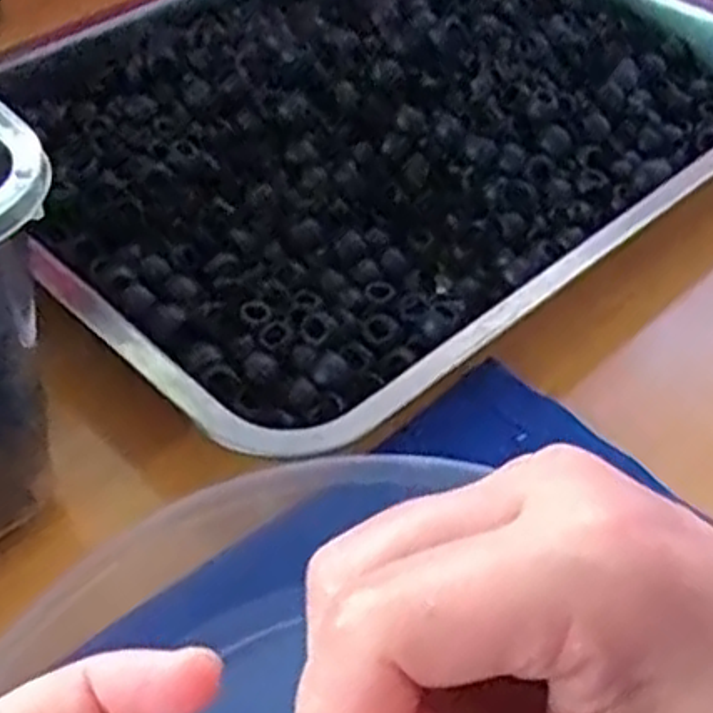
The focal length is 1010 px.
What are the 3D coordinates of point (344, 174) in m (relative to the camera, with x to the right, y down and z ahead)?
(-0.005, -0.079, 0.440)

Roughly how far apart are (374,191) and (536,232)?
7.4 cm

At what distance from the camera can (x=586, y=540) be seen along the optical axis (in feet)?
0.510

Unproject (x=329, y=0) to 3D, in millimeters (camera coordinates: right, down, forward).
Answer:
(-13, -175, 501)

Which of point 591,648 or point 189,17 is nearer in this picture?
point 591,648

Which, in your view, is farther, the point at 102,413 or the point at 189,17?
the point at 189,17

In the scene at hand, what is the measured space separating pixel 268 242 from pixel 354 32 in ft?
0.404

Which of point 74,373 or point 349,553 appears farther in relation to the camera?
point 74,373

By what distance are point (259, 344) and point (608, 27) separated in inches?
11.60

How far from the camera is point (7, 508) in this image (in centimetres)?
32.1

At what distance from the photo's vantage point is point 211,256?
410 millimetres

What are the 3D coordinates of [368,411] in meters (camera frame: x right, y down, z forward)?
(0.004, 0.018, 0.334)

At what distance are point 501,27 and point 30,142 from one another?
0.291 meters

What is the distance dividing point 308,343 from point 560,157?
0.494ft

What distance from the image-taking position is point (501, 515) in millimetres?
170

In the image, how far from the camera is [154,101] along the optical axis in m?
0.446

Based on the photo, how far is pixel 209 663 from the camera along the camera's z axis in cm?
19.0

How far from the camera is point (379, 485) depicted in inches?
12.00

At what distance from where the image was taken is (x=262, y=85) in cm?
45.0

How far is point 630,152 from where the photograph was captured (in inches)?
17.74

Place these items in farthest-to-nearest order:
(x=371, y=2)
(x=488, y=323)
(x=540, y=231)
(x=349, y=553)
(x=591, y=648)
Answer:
(x=371, y=2)
(x=540, y=231)
(x=488, y=323)
(x=349, y=553)
(x=591, y=648)

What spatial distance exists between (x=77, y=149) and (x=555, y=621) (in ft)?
1.159

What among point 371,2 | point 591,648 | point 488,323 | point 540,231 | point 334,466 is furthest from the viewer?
point 371,2
